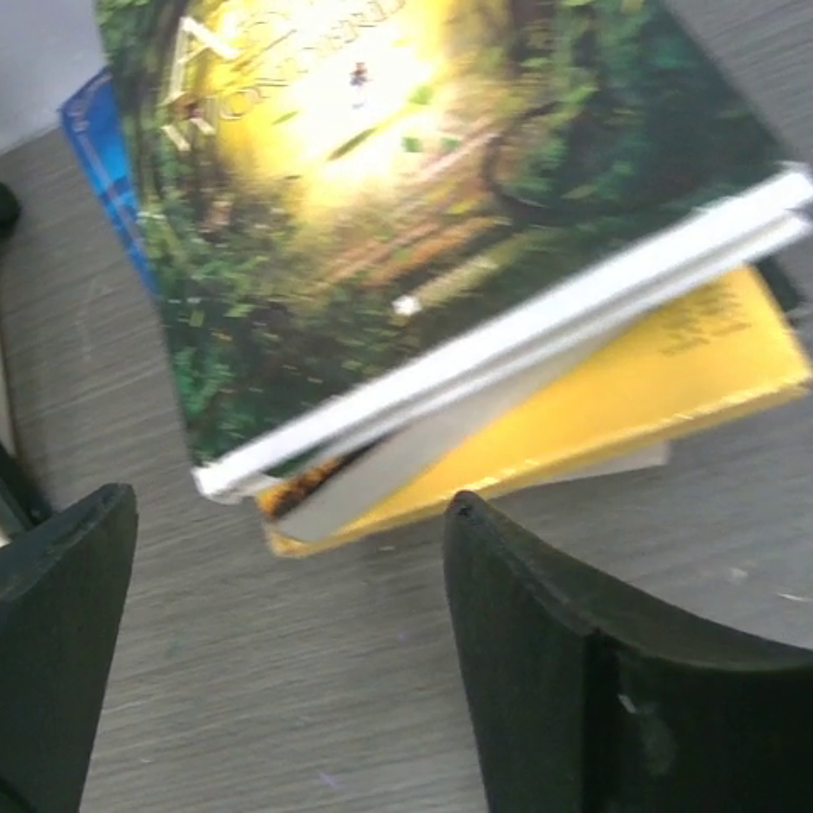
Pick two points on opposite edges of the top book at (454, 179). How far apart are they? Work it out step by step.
Physical span ≈ 15.9 cm
Edge pixels: (145, 254), (749, 108)
Apparent span = √((749 - 145)² + (254 - 108)²) = 621 px
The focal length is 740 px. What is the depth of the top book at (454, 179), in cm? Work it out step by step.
Depth = focal length × physical span / apparent span = 740 × 15.9 / 621 = 18.9 cm
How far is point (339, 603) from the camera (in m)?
0.301
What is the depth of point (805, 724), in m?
0.048
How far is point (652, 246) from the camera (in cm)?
15.1
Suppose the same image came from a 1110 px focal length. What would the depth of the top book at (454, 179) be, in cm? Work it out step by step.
Depth = focal length × physical span / apparent span = 1110 × 15.9 / 621 = 28.4 cm
